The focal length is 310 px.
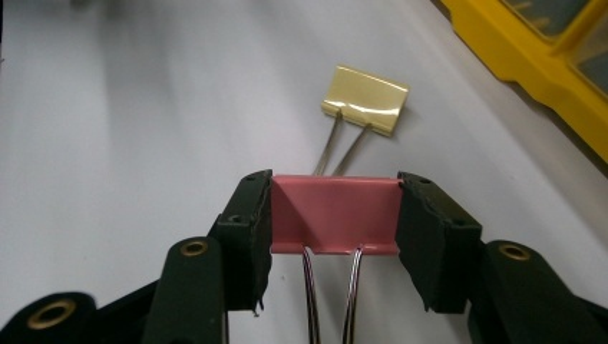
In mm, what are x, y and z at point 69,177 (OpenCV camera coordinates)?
(-132, 3, 175)

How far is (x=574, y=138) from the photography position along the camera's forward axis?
0.546 feet

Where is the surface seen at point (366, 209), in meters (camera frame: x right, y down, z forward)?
(0.017, 0.010, 0.086)

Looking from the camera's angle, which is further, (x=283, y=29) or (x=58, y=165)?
(x=283, y=29)

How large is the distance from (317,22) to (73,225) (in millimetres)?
195

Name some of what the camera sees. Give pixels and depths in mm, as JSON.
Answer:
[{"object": "pink binder clip", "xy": [334, 218], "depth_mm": 86}]

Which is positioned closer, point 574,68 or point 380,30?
point 574,68

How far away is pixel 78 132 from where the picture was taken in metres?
0.19

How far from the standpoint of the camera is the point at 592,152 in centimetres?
16.2

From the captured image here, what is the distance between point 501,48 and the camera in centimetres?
17.7

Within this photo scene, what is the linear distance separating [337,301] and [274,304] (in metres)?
0.03

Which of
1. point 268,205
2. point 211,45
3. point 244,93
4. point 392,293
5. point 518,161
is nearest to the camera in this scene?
point 268,205

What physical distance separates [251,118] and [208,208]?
5.9 centimetres

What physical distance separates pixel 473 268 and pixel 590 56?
148mm

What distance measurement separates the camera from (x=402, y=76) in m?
0.19

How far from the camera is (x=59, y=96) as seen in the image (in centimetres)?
20.2

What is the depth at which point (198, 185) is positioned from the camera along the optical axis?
0.17 metres

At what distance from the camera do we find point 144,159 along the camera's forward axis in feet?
0.58
